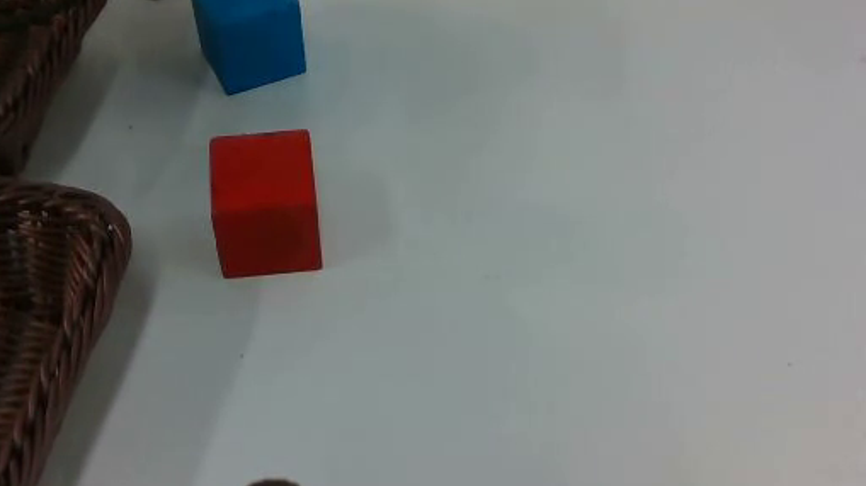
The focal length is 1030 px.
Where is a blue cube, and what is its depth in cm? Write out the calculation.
Position in the image: (247, 26)
Opposite edges: (200, 44), (301, 27)
Apparent size = √((301 - 200)² + (44 - 27)²) = 102 px
True size ≈ 5.7 cm
Distance from the camera = focal length × true size / apparent size = 1030 × 5.7 / 102 = 57.6 cm
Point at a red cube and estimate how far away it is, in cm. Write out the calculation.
Position in the image: (259, 170)
Opposite edges: (256, 135), (270, 273)
Apparent size = √((270 - 256)² + (273 - 135)²) = 139 px
True size ≈ 6.6 cm
Distance from the camera = focal length × true size / apparent size = 1030 × 6.6 / 139 = 48.9 cm
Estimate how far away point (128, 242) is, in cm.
43.8
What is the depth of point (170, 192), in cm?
53.6
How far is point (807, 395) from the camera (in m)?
0.442
